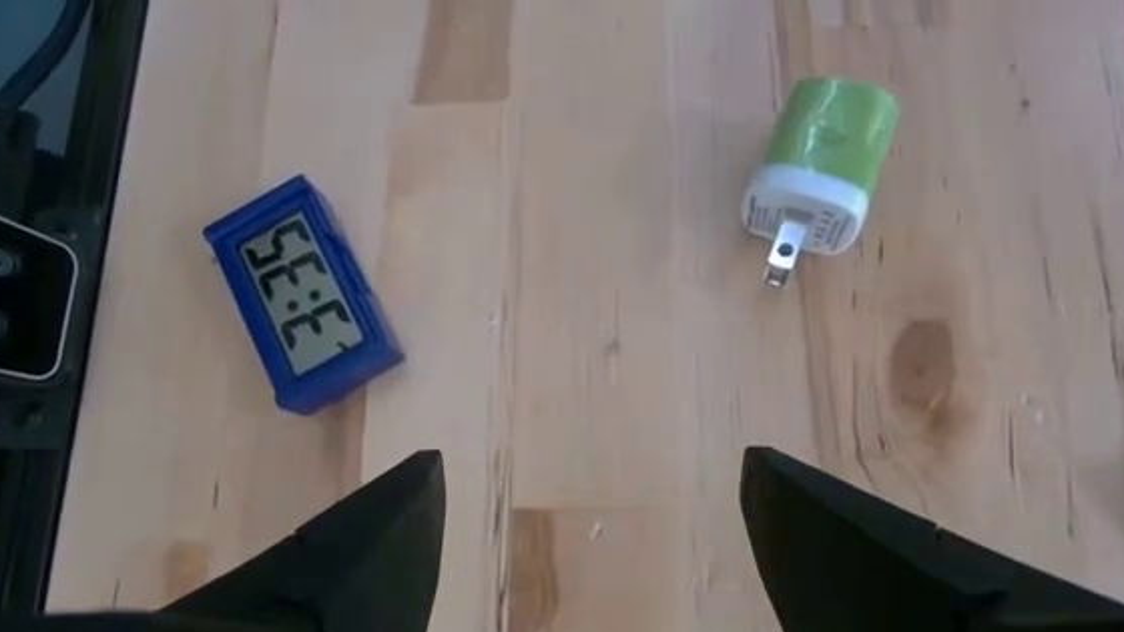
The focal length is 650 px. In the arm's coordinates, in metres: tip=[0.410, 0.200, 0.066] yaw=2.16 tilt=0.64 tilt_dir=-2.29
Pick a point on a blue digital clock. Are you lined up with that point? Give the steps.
Blue digital clock: pixel (302, 295)
Going straight down, the gripper lands at: (632, 494)
Gap right in the picture ≈ -0.092 m
Gap up in the picture ≈ 0.055 m
Picture right, in the arm's axes = (cos(yaw), sin(yaw)) = (cos(2.16), sin(2.16)) = (-0.556, 0.831)
Picture up, in the arm's axes = (-sin(yaw), cos(yaw)) = (-0.831, -0.556)
Move = gap right × picture right + gap up × picture up = -0.092 × (-0.556, 0.831) + 0.055 × (-0.831, -0.556) = (0.005, -0.107) m
Goal = tip + move = (0.410, 0.200) + (0.005, -0.107) = (0.415, 0.093) m
Length of the move = √(0.005² + (-0.107)²) = 0.107 m
Lined up (within 0.02 m)? 0.107 ≥ 0.02, so no
